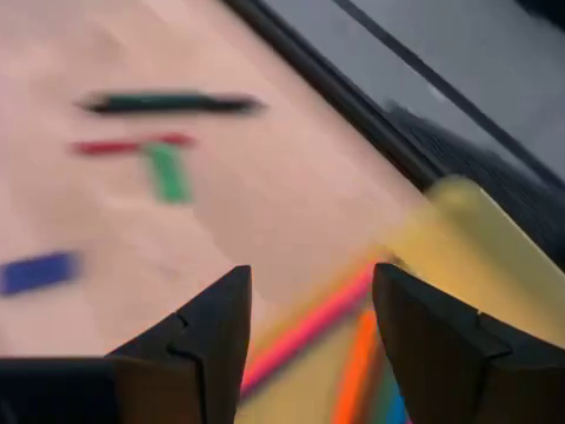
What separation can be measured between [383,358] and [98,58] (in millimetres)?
334

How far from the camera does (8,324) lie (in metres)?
0.232

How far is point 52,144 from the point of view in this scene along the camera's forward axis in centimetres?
28.8

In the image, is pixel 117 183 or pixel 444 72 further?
pixel 444 72

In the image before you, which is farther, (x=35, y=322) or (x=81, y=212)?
(x=81, y=212)

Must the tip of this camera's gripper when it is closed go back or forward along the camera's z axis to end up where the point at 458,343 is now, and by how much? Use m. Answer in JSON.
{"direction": "back", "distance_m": 0.044}

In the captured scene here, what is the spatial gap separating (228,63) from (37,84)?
0.161 meters

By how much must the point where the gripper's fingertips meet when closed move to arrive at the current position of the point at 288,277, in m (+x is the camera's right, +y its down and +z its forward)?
(-0.004, 0.028, 0.163)

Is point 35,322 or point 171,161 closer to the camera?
point 35,322

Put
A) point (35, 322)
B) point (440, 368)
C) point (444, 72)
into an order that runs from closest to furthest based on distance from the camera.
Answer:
1. point (440, 368)
2. point (35, 322)
3. point (444, 72)

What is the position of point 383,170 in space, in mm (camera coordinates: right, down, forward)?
(85, -35, 323)

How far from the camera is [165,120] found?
0.312 metres

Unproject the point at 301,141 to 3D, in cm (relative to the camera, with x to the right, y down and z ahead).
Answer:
(1.6, -5.9, 32.2)

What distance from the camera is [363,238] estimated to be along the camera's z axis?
0.293 metres

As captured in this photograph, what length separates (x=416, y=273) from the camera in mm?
286

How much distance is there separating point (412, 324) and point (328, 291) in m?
0.193

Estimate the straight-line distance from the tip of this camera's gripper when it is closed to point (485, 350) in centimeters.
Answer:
5.4

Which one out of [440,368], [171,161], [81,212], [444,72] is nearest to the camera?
[440,368]

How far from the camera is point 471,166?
2.294ft

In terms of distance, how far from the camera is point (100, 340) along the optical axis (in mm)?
236

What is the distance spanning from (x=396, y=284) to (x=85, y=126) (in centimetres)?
29.0

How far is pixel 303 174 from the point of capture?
309 mm

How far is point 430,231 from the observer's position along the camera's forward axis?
0.303 metres

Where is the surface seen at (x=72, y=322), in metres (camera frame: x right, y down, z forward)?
(-0.134, 0.070, 0.239)

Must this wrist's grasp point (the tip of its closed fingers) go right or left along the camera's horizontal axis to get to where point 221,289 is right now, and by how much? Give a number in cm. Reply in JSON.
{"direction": "left", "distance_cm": 2.2}

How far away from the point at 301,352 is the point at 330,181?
0.134m

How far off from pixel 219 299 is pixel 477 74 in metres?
1.898
